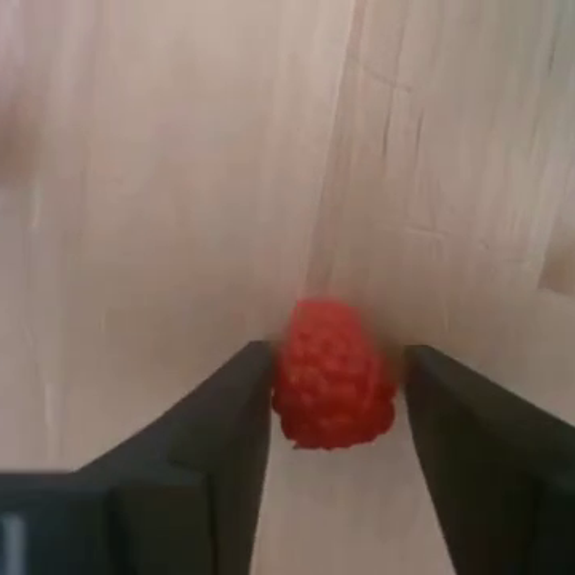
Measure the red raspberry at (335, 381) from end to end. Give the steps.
True size ≈ 2.7 cm
Edge pixels: (326, 450), (347, 304)
Apparent size = √((347 - 326)² + (450 - 304)²) = 148 px
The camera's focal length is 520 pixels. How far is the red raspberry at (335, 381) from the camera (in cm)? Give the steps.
Distance = focal length · true size / apparent size = 520 · 2.7 / 148 = 9.5 cm
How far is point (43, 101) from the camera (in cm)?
9.5
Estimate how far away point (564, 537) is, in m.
0.057
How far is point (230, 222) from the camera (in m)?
0.099
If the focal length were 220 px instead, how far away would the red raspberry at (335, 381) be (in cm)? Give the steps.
Distance = focal length · true size / apparent size = 220 · 2.7 / 148 = 4.0 cm
